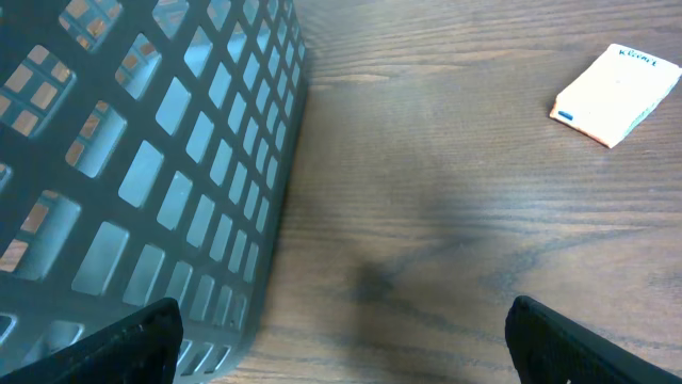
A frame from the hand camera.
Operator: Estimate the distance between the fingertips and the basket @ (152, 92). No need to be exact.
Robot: roughly 113 millimeters
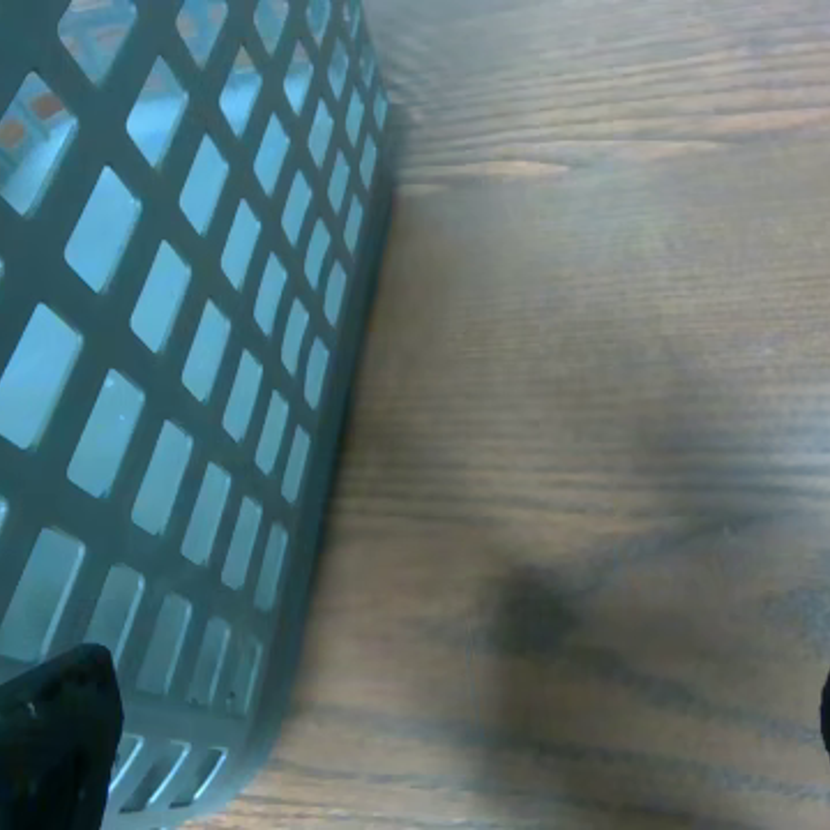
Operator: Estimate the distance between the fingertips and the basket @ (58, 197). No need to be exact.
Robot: roughly 113 millimeters
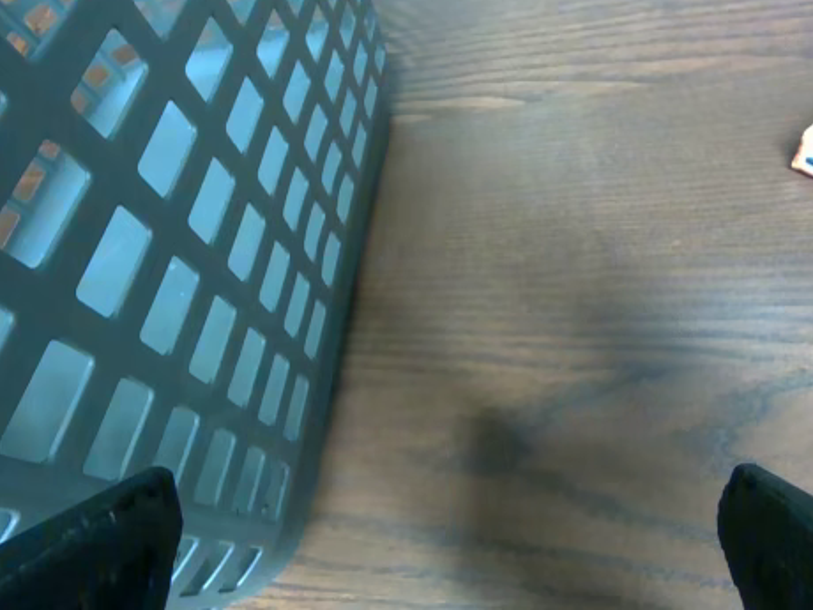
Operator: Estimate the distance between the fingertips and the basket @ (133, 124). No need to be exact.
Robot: roughly 113 millimeters
